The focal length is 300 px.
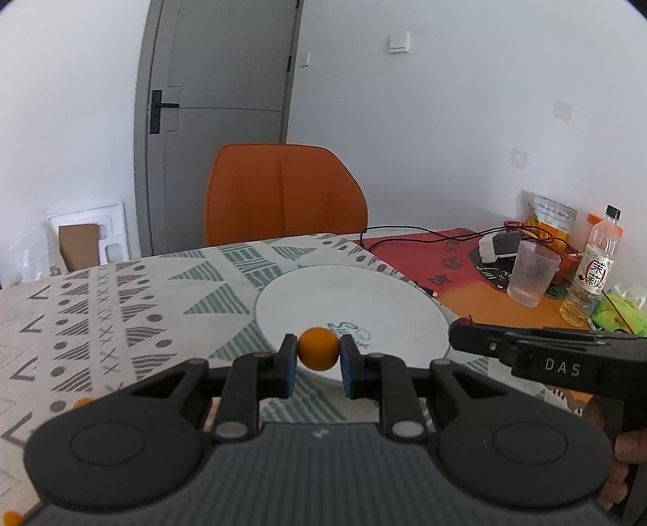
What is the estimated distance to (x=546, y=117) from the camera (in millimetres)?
548

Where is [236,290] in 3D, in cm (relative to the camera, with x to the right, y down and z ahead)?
(-10.8, 2.6, 37.5)

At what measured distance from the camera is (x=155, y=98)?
1.15m

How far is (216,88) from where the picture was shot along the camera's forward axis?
1.31 metres

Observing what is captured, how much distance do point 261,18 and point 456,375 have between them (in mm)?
1867

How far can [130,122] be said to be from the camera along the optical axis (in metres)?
1.14

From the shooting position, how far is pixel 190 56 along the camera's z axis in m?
1.14

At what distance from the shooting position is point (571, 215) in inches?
21.54

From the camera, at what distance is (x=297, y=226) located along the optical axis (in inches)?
32.85

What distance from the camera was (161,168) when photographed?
4.398 ft

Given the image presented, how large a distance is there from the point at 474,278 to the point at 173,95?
5.027 ft

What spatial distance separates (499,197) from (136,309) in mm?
884

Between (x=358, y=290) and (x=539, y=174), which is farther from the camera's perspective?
(x=539, y=174)

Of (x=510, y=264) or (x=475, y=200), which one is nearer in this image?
(x=510, y=264)

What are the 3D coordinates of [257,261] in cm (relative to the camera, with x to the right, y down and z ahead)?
(-9.7, -1.3, 45.4)

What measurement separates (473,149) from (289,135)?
115.6 centimetres

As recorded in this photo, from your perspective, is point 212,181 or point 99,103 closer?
point 212,181
